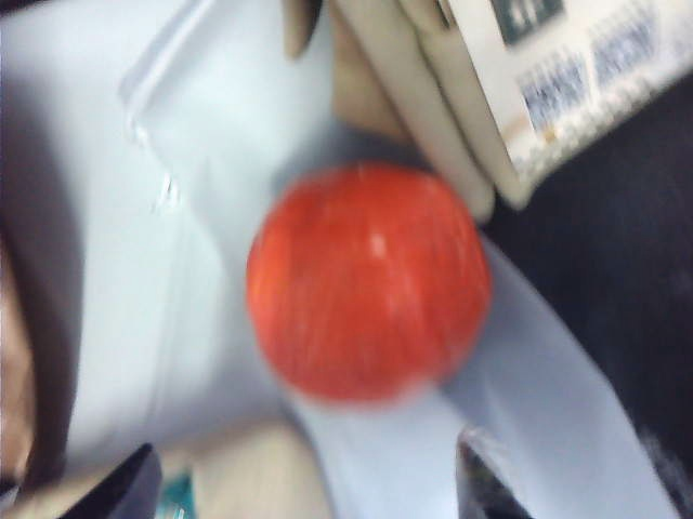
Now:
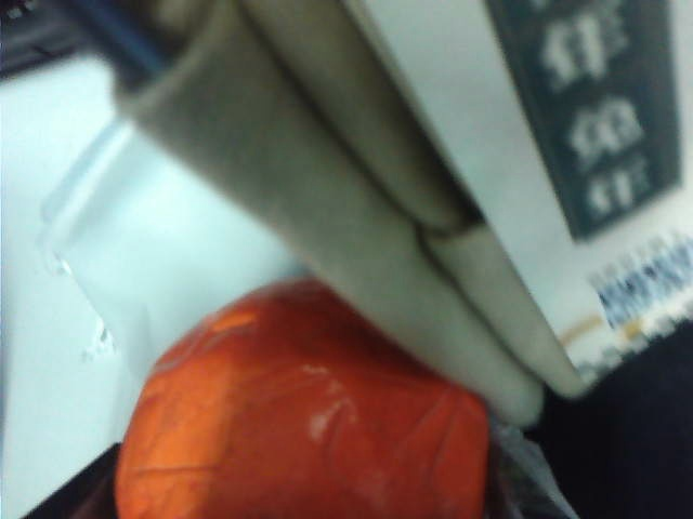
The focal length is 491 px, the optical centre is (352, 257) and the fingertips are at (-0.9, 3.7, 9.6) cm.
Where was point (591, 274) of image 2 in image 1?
[518, 77]
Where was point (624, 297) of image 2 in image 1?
[541, 103]
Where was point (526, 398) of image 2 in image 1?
[481, 192]
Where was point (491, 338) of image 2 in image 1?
[457, 130]
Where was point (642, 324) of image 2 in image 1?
[556, 131]
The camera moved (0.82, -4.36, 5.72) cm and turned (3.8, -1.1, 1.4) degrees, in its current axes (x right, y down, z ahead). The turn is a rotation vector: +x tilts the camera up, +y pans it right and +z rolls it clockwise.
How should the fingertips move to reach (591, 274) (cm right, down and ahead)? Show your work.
In image 1: (518, 77)
Lens distortion: small
Corrected for the turn = (518, 77) rotated by (-3.8, 1.1, -1.4) degrees = (521, 108)
Shift in y = 108 − 274 = -166 px
Pixels from centre = 108 − 257 = -149 px
Depth = (focal length × move down − pixels from centre × move ahead) / shift = (491 × (-4.36) − (-149) × 5.72) / (-166) = (-2140.76 − (-852.28)) / (-166) = -1288.48 / (-166) = 7.8 cm
Right of the camera = (x − centre x) × depth / focal length = (591 − 352) × 7.8 / 491 = 3.8 cm
Down from the camera = (y − centre y) × depth / focal length = (274 − 257) × 7.8 / 491 = 0.3 cm
Offset = (right, down, depth) − fingertips = (3.8, 0.3, 7.8) − (-0.9, 3.7, 9.6) = (4.7, -3.4, -1.8) cm
If I closed now, would that point be between the fingertips? no
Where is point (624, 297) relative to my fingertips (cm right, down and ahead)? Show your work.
In image 1: (541, 103)
Lens distortion: small
Corrected for the turn = (541, 103) rotated by (-3.8, 1.1, -1.4) degrees = (545, 132)
Shift in y = 132 − 297 = -165 px
Pixels from centre = 132 − 257 = -125 px
Depth = (focal length × move down − pixels from centre × move ahead) / shift = (491 × (-4.36) − (-125) × 5.72) / (-165) = (-2140.76 − (-715)) / (-165) = -1425.76 / (-165) = 8.6 cm
Right of the camera = (x − centre x) × depth / focal length = (624 − 352) × 8.6 / 491 = 4.8 cm
Down from the camera = (y − centre y) × depth / focal length = (297 − 257) × 8.6 / 491 = 0.7 cm
Offset = (right, down, depth) − fingertips = (4.8, 0.7, 8.6) − (-0.9, 3.7, 9.6) = (5.7, -3.0, -1.0) cm
If I closed now, would that point be between the fingertips? no
